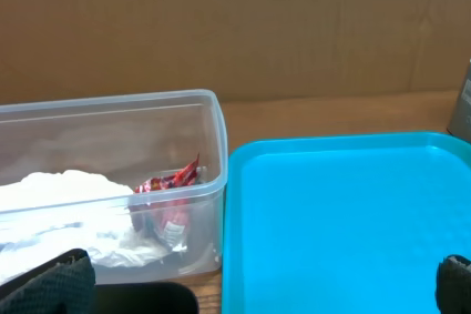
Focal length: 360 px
Centering the tool tip on the red wrapper located at column 169, row 213 calls for a sideways translation of 7 cm to the left.
Counting only the direction the gripper points, the red wrapper located at column 169, row 213 is ahead of the jaw tips by 13 cm.
